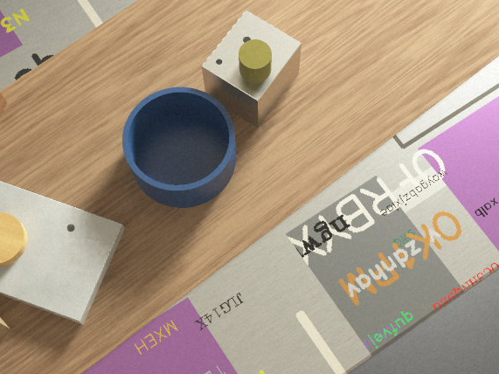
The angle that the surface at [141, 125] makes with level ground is 89°.
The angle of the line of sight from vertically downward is 20°.
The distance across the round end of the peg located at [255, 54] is 1.0 inches.
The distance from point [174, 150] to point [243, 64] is 4.0 inches.
